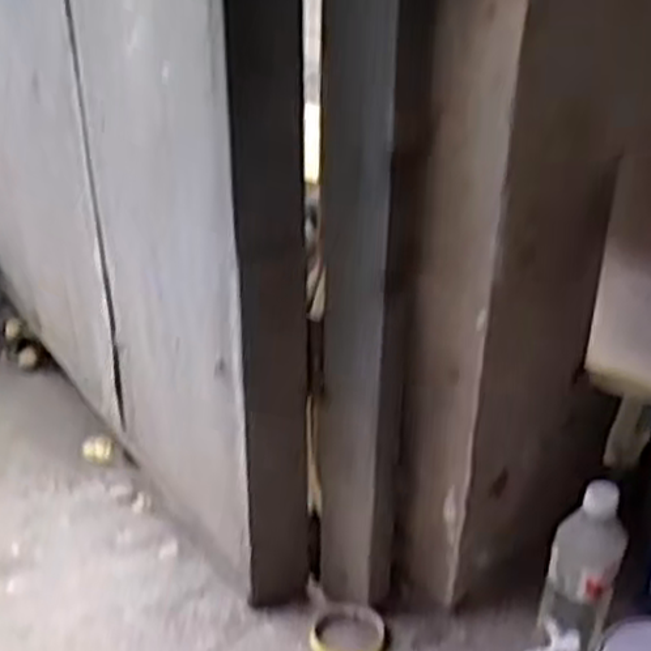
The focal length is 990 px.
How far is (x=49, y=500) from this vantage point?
58.71 inches

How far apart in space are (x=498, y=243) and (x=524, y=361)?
0.556 feet

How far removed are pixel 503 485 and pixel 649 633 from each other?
8.40 inches

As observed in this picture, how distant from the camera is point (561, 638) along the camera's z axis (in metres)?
1.015

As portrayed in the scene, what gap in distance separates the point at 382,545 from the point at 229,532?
0.196 metres

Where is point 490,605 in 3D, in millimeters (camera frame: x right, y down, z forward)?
(189, 319, 1098)

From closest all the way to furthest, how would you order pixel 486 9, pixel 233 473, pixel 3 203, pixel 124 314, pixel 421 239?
pixel 486 9, pixel 421 239, pixel 233 473, pixel 124 314, pixel 3 203

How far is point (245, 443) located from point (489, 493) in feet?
0.882

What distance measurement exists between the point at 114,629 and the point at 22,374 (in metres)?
0.887

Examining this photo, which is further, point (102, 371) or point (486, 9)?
point (102, 371)

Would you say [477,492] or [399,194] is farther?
[477,492]

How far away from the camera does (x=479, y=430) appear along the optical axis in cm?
101.3

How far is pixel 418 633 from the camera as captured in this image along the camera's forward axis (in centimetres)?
109.4

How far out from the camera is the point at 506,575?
1101mm

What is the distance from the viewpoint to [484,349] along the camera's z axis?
948 mm

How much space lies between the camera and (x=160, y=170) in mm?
1044

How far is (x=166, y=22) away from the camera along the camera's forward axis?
953mm

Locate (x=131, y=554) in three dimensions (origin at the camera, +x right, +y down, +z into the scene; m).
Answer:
(-0.256, 0.303, 1.290)

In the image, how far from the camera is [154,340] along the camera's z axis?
46.36 inches

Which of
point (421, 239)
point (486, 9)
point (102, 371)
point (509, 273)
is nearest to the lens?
point (486, 9)

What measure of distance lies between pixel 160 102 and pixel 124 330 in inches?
14.28

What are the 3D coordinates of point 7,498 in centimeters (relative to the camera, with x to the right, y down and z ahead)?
(-49.2, 26.9, 152.8)

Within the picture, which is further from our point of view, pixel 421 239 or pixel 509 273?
pixel 421 239
